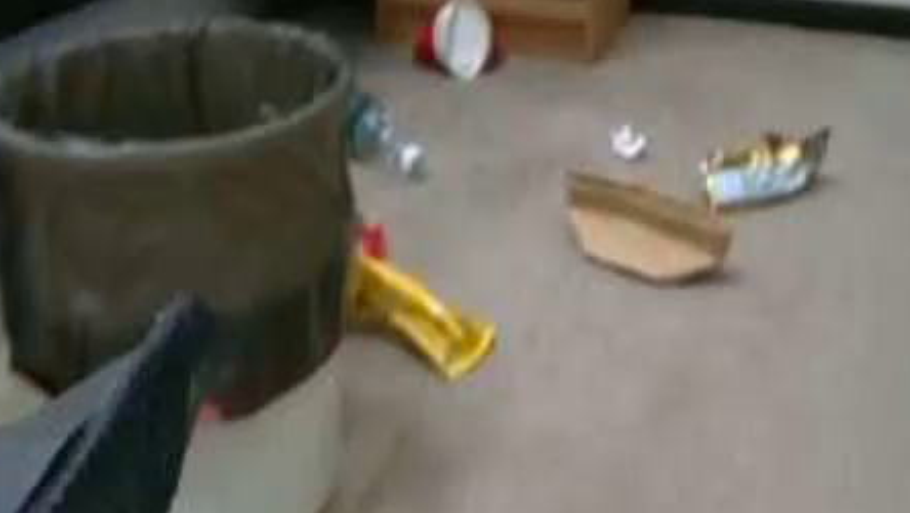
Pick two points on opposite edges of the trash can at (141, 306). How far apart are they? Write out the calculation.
Physical size ~ 22.5 cm
Edge pixels: (7, 327), (345, 276)
Apparent size = sqrt((345 - 7)**2 + (327 - 276)**2) = 342 px
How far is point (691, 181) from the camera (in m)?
1.302
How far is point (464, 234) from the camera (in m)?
1.166
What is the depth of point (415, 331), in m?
0.958
